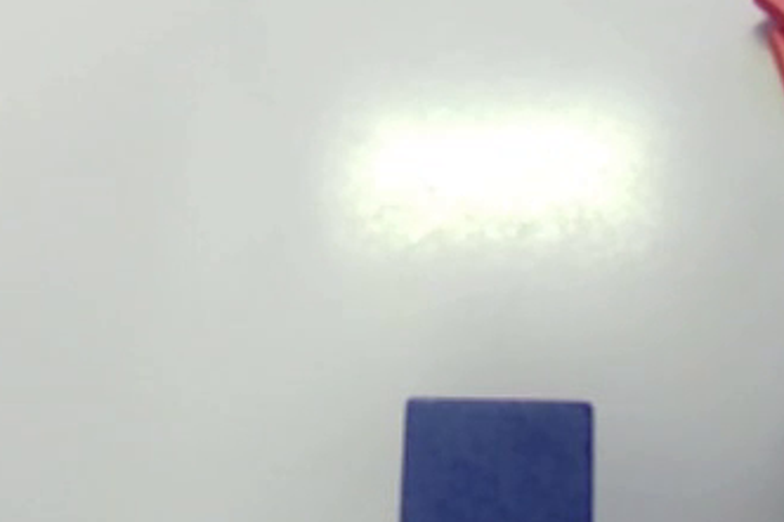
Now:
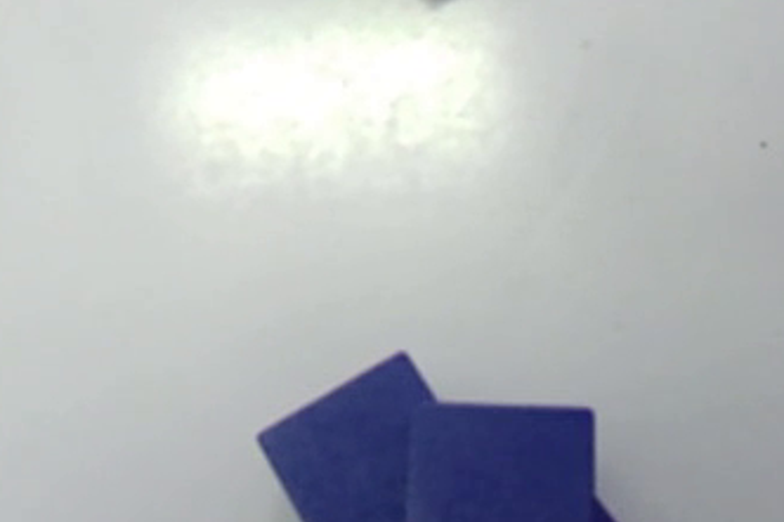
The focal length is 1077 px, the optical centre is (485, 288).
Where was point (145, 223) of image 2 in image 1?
[698, 271]
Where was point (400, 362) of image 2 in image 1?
out of view
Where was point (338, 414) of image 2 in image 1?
out of view
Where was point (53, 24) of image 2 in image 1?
[605, 123]
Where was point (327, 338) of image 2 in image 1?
out of view
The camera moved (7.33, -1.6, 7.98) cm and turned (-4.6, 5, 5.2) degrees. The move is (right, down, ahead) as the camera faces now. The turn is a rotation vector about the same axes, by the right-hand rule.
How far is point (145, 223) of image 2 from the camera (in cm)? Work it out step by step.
In image 1: (698, 271)
Lens distortion: too large to triangulate
Depth ≈ 14.9 cm
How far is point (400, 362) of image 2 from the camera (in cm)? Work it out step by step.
In image 1: out of view, so can't triangulate
Depth ≈ 12.9 cm
